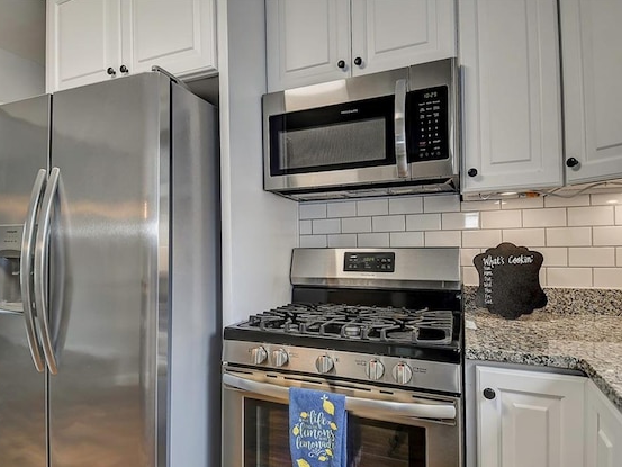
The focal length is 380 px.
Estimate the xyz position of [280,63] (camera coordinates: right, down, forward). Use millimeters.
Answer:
(-139, -776, 1761)

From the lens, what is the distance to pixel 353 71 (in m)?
1.63

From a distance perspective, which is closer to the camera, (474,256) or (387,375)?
(387,375)

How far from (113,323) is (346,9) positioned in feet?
5.04

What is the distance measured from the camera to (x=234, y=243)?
1.48 metres

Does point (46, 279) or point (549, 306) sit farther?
point (549, 306)

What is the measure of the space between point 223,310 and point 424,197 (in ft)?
3.47

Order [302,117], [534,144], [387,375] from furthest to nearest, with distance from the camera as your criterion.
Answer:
[302,117] > [534,144] > [387,375]

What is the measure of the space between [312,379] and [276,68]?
1350 mm

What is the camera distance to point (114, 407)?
1.28 metres

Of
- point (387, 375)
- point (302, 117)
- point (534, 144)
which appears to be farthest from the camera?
point (302, 117)

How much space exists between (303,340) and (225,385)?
36cm

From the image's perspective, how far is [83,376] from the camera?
1.32 m

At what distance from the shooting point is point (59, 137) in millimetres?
1396

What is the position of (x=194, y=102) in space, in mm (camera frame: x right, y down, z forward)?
(-438, -489, 1442)

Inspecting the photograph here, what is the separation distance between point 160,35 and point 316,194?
3.14 feet

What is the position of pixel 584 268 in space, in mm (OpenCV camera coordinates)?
(1136, 145, 1601)

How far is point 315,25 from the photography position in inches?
66.6

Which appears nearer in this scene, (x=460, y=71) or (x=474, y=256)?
(x=460, y=71)

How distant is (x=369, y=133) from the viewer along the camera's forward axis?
1.54 metres

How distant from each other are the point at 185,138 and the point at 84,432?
3.56 ft

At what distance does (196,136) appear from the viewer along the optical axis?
1.45 m

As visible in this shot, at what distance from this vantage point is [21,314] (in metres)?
1.42
